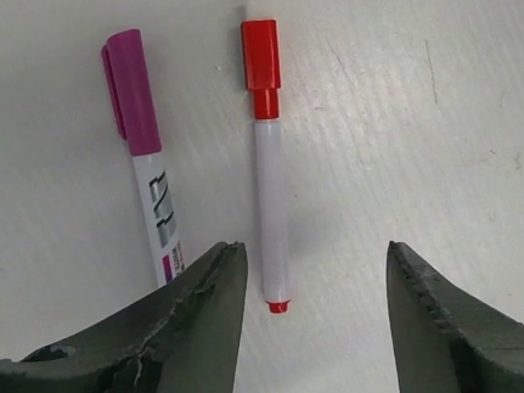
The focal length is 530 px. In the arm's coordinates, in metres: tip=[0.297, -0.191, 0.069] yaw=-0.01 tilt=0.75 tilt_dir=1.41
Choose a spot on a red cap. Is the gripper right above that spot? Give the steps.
Red cap: at (258, 28)
Where the gripper would land: (299, 214)
Error right in the image: about -0.015 m
Error up in the image: about 0.066 m
Image right, in the arm's axes = (cos(yaw), sin(yaw)) = (cos(-0.01), sin(-0.01)) = (1.000, -0.010)
Image up, in the arm's axes = (-sin(yaw), cos(yaw)) = (0.010, 1.000)
Move = error right * image right + error up * image up = -0.015 * (1.000, -0.010) + 0.066 * (0.010, 1.000) = (-0.014, 0.066) m
Target = tip + move = (0.297, -0.191) + (-0.014, 0.066) = (0.283, -0.125) m
Distance to move = sqrt((-0.014)^2 + 0.066^2) = 0.067 m
Lined up (within 0.02 m)? 0.067 >= 0.02, so no
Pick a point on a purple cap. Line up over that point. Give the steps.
Purple cap: at (122, 51)
Where the gripper would land: (299, 214)
Error right in the image: about -0.060 m
Error up in the image: about 0.058 m
Image right, in the arm's axes = (cos(yaw), sin(yaw)) = (cos(-0.01), sin(-0.01)) = (1.000, -0.010)
Image up, in the arm's axes = (-sin(yaw), cos(yaw)) = (0.010, 1.000)
Move = error right * image right + error up * image up = -0.060 * (1.000, -0.010) + 0.058 * (0.010, 1.000) = (-0.059, 0.059) m
Target = tip + move = (0.297, -0.191) + (-0.059, 0.059) = (0.238, -0.132) m
Distance to move = sqrt((-0.059)^2 + 0.059^2) = 0.083 m
Lined up already (within 0.02 m)? 0.083 >= 0.02, so no
